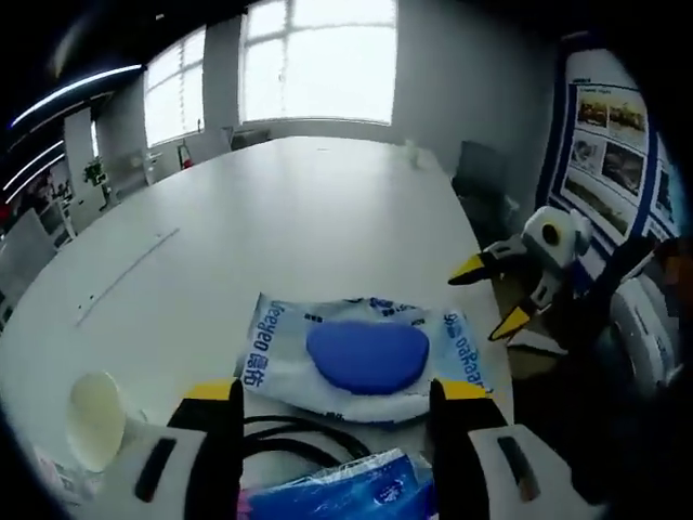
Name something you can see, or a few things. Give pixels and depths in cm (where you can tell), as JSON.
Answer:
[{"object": "black cable", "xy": [301, 447]}, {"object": "white table", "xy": [292, 217], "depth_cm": 41.3}, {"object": "smaller blue packet", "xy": [347, 493]}, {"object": "paper cup", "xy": [95, 417]}]

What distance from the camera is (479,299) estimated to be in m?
0.269

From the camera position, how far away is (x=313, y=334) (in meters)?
0.199

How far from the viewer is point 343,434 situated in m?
0.140

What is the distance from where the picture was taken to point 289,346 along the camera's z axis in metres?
0.188

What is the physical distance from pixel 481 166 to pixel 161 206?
1940 millimetres

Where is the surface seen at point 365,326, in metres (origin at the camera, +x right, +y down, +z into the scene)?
(0.022, 0.048, 0.211)

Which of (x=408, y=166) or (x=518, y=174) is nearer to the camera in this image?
(x=408, y=166)

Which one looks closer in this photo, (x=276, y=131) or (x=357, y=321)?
(x=357, y=321)

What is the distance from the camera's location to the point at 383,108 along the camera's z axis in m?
1.762

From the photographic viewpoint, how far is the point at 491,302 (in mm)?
264

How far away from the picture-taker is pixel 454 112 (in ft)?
4.880

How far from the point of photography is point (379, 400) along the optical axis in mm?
154

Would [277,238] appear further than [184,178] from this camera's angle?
No

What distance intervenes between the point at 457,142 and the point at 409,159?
1.312 metres

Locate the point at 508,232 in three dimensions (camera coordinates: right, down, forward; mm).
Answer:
(1223, -315, 1343)

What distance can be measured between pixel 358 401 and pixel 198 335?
175 millimetres

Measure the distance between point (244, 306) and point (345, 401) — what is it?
15.6cm
